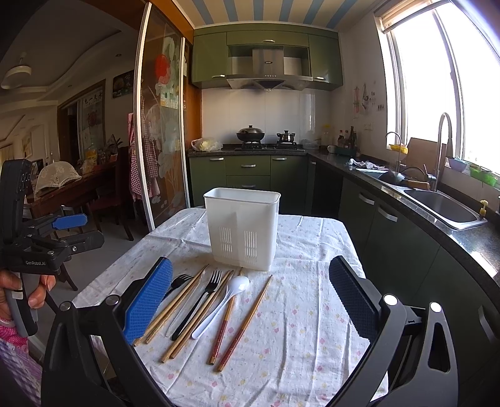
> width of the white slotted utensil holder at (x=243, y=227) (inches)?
5.5 in
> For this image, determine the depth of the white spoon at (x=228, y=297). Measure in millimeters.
316 mm
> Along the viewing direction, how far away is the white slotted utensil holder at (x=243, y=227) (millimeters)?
364 mm
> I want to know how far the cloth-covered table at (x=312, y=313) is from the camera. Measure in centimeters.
27.8 cm
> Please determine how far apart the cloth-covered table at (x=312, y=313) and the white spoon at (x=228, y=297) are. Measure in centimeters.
15.1 cm
